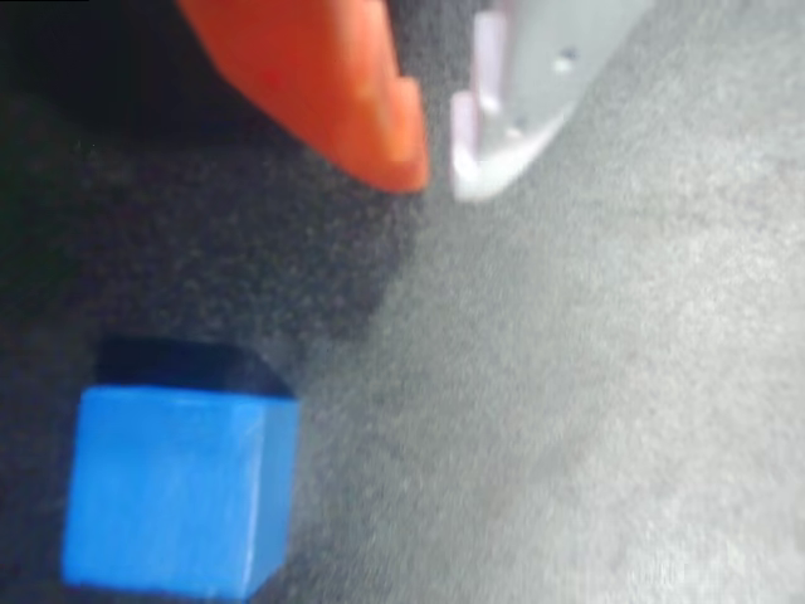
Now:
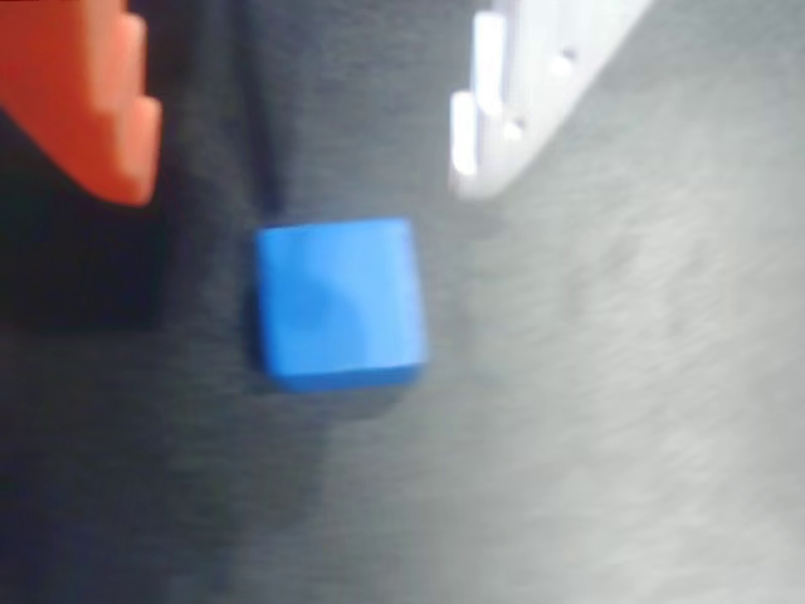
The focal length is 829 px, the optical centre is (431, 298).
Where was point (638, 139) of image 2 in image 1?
[632, 303]
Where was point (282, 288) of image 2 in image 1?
[91, 470]
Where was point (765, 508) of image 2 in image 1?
out of view
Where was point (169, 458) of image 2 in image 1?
out of view
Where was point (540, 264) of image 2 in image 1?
[460, 455]
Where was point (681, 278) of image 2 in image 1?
[641, 508]
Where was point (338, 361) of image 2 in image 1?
[140, 582]
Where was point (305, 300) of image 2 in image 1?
[115, 492]
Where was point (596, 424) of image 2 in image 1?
out of view
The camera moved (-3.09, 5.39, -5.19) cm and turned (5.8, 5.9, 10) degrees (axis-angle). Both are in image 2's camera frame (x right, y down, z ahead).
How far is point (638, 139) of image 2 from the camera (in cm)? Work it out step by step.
In image 1: (632, 303)
Lens distortion: small
Corrected for the turn = (632, 303) rotated by (-5.8, -5.9, -10) degrees = (550, 359)
Disparity in y = 359 − 139 = 220 px
Pixels from centre = 359 − 298 = 61 px
Depth = (focal length × move down − pixels from centre × move ahead) / disparity = (829 × 5.39 − 61 × (-5.19)) / 220 = (4468.31 − (-316.59)) / 220 = 4784.9 / 220 = 21.7 cm
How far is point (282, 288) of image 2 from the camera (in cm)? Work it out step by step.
In image 1: (91, 470)
Lens distortion: too large to triangulate
Estimated depth ≈ 17.4 cm
